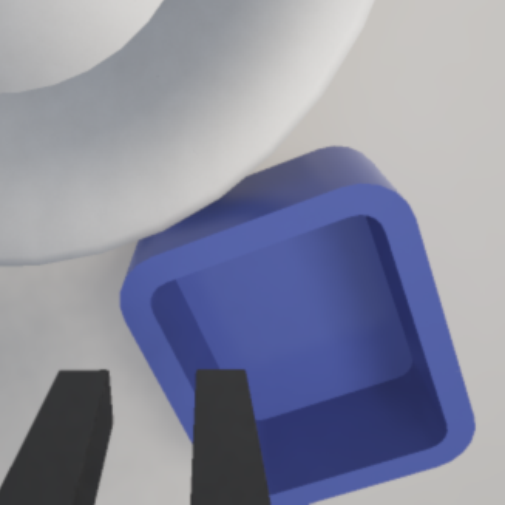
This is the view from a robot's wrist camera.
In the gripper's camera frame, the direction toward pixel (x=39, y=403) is down.
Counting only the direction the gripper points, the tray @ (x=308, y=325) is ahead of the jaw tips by 76 millimetres.
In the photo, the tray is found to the right of the gripper.
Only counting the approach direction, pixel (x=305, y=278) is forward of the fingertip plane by 76 millimetres.
